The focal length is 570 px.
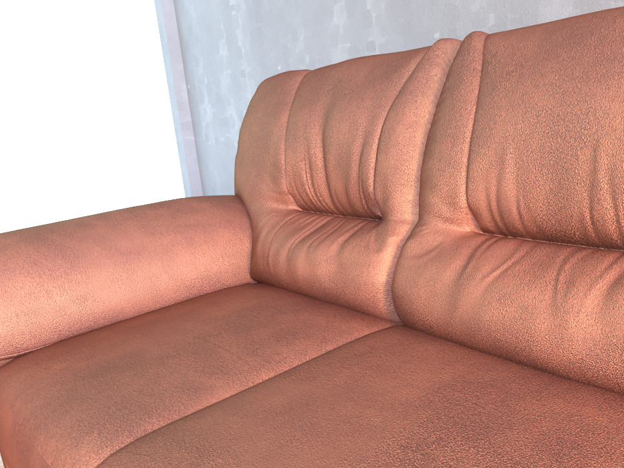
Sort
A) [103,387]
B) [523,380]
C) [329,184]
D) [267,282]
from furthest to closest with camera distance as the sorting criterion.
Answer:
1. [267,282]
2. [329,184]
3. [103,387]
4. [523,380]

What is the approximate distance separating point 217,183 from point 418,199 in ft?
9.38

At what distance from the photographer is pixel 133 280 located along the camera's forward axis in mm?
1321

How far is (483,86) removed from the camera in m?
1.00

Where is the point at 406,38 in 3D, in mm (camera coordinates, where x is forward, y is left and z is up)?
(2338, -387, 797)

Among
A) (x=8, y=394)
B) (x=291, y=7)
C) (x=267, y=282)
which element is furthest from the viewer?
(x=291, y=7)

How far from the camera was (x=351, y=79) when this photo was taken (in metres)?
1.30

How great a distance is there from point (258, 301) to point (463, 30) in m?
1.42

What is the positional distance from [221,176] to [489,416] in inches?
127

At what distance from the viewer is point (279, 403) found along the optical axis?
822 mm

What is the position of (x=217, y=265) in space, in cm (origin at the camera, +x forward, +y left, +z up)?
(145, 24, -8)

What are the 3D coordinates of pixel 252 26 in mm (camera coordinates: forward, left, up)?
(3137, 325, 1141)

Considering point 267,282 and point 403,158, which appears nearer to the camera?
point 403,158

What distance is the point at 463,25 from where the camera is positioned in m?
2.12

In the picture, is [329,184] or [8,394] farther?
[329,184]

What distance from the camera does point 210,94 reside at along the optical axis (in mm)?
3650

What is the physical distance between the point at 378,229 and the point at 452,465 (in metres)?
0.57

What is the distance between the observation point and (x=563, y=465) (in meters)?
0.63

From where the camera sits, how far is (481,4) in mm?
2044

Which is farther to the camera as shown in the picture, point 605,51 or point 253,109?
point 253,109

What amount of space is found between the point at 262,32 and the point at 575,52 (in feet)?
7.98

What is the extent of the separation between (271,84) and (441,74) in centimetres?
58

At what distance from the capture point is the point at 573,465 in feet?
2.05
